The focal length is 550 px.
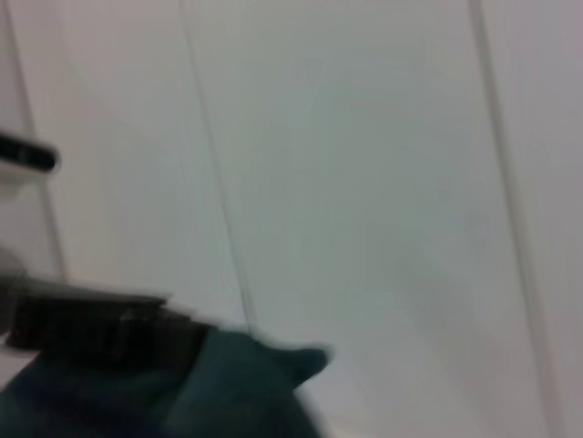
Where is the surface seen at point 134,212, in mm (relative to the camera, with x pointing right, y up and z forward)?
(-248, 15, 841)

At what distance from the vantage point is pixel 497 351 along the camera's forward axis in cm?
42.6

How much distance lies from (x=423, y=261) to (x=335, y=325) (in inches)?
5.27

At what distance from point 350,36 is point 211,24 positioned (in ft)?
0.664

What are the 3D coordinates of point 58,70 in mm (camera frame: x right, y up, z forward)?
(-405, 257, 946)

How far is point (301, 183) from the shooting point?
552 mm

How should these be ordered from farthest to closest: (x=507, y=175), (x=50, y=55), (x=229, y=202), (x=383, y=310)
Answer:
(x=50, y=55), (x=229, y=202), (x=383, y=310), (x=507, y=175)

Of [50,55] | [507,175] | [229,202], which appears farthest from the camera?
[50,55]

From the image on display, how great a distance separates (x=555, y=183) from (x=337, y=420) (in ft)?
1.112

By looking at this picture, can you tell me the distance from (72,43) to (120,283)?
39.4cm

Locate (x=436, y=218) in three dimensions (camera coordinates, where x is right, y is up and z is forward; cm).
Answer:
(11.2, 0.3, 44.3)

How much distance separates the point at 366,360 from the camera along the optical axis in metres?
0.531

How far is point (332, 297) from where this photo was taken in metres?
0.549

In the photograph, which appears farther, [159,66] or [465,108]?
[159,66]

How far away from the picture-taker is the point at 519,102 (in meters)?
0.378

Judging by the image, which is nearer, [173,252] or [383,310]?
[383,310]

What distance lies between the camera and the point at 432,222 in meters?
0.447

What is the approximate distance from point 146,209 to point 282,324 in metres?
0.313

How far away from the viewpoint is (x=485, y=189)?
1.340 ft

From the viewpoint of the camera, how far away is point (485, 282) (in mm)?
423

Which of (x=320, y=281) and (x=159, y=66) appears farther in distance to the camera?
(x=159, y=66)

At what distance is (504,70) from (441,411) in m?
0.284

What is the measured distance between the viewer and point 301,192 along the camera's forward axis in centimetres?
55.4
